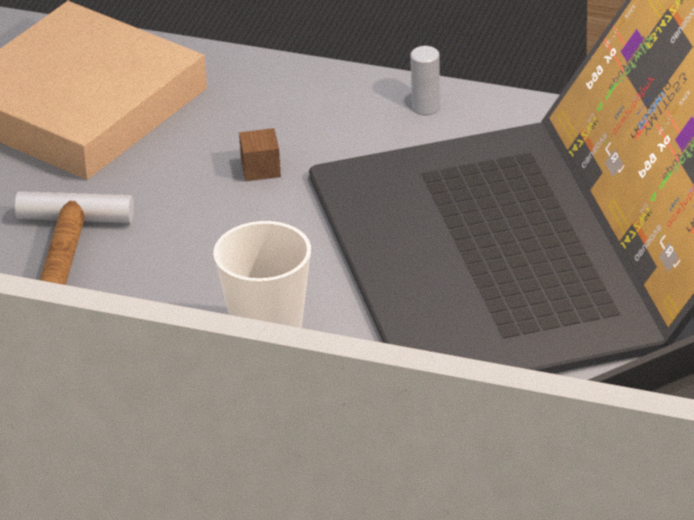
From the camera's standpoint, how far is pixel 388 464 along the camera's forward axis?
2126mm

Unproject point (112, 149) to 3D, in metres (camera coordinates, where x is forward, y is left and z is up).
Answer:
(3.081, 0.230, 0.108)

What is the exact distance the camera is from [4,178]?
3072 mm

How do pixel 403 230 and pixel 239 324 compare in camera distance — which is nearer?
pixel 239 324

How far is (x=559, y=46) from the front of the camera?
4.90 meters

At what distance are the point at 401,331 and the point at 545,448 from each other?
2.559 feet

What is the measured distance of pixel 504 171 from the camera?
303.1cm

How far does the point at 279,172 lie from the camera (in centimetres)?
305.4

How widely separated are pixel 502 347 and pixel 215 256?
0.886ft

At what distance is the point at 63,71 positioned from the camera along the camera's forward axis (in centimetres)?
314.1

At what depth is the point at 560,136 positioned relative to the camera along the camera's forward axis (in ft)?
10.04

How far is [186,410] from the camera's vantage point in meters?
2.16

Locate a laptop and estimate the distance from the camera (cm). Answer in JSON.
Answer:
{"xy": [540, 216], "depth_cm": 297.2}

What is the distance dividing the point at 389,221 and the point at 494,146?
155 mm

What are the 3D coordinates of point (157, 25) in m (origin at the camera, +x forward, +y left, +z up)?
(4.989, 0.301, 0.372)

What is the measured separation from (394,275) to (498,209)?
0.454 feet

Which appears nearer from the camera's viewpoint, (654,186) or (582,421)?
(582,421)

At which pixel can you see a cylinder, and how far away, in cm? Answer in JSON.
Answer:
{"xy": [425, 80], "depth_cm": 310.5}
